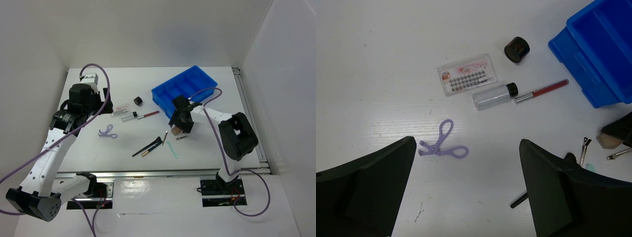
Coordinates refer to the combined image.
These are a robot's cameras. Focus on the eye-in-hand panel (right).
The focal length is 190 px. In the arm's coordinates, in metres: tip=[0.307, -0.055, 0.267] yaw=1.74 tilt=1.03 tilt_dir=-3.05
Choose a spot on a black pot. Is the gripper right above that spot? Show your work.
Black pot: pixel (517, 49)
Spot straight below the gripper: (456, 145)
Error right in the image ≈ 0.119 m
Error up in the image ≈ 0.195 m
Image right, in the arm's axes = (cos(yaw), sin(yaw)) = (cos(1.74), sin(1.74)) = (-0.168, 0.986)
Image up, in the arm's axes = (-sin(yaw), cos(yaw)) = (-0.986, -0.168)
Move = error right × image right + error up × image up = 0.119 × (-0.168, 0.986) + 0.195 × (-0.986, -0.168) = (-0.212, 0.085) m
New position = tip + move = (0.307, -0.055) + (-0.212, 0.085) = (0.095, 0.030) m
Distance to move = √((-0.212)² + 0.085²) = 0.228 m
Lined up (within 0.02 m)? 0.228 ≥ 0.02, so no
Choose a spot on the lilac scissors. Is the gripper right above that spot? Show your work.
Lilac scissors: pixel (433, 148)
Spot straight below the gripper: (456, 145)
Error right in the image ≈ -0.045 m
Error up in the image ≈ -0.007 m
Image right, in the arm's axes = (cos(yaw), sin(yaw)) = (cos(1.74), sin(1.74)) = (-0.168, 0.986)
Image up, in the arm's axes = (-sin(yaw), cos(yaw)) = (-0.986, -0.168)
Move = error right × image right + error up × image up = -0.045 × (-0.168, 0.986) + (-0.007) × (-0.986, -0.168) = (0.014, -0.043) m
New position = tip + move = (0.307, -0.055) + (0.014, -0.043) = (0.321, -0.098) m
Distance to move = √(0.014² + (-0.043)²) = 0.045 m
Lined up (within 0.02 m)? 0.045 ≥ 0.02, so no
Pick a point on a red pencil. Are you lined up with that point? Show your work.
Red pencil: pixel (543, 89)
Spot straight below the gripper: (456, 145)
Error right in the image ≈ 0.188 m
Error up in the image ≈ 0.124 m
Image right, in the arm's axes = (cos(yaw), sin(yaw)) = (cos(1.74), sin(1.74)) = (-0.168, 0.986)
Image up, in the arm's axes = (-sin(yaw), cos(yaw)) = (-0.986, -0.168)
Move = error right × image right + error up × image up = 0.188 × (-0.168, 0.986) + 0.124 × (-0.986, -0.168) = (-0.154, 0.165) m
New position = tip + move = (0.307, -0.055) + (-0.154, 0.165) = (0.153, 0.110) m
Distance to move = √((-0.154)² + 0.165²) = 0.226 m
Lined up (within 0.02 m)? 0.226 ≥ 0.02, so no
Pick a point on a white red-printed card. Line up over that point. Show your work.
White red-printed card: pixel (467, 74)
Spot straight below the gripper: (456, 145)
Error right in the image ≈ 0.021 m
Error up in the image ≈ 0.153 m
Image right, in the arm's axes = (cos(yaw), sin(yaw)) = (cos(1.74), sin(1.74)) = (-0.168, 0.986)
Image up, in the arm's axes = (-sin(yaw), cos(yaw)) = (-0.986, -0.168)
Move = error right × image right + error up × image up = 0.021 × (-0.168, 0.986) + 0.153 × (-0.986, -0.168) = (-0.154, -0.005) m
New position = tip + move = (0.307, -0.055) + (-0.154, -0.005) = (0.153, -0.060) m
Distance to move = √((-0.154)² + (-0.005)²) = 0.154 m
Already lined up (within 0.02 m)? 0.154 ≥ 0.02, so no
